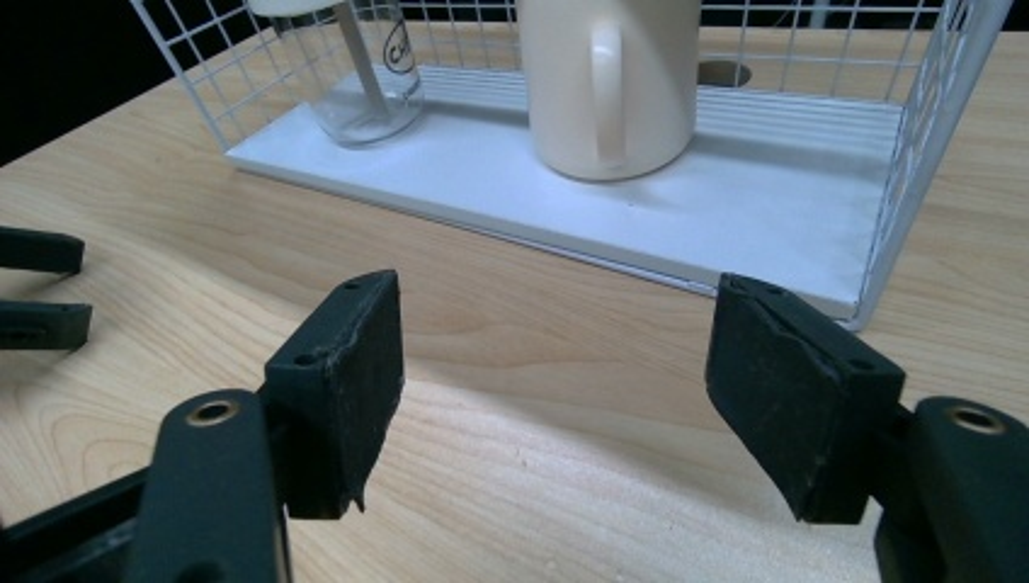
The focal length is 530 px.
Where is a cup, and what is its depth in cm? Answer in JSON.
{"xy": [610, 49], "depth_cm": 19.9}
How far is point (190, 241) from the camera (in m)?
0.326
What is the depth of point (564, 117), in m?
0.242
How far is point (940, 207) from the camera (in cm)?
23.3
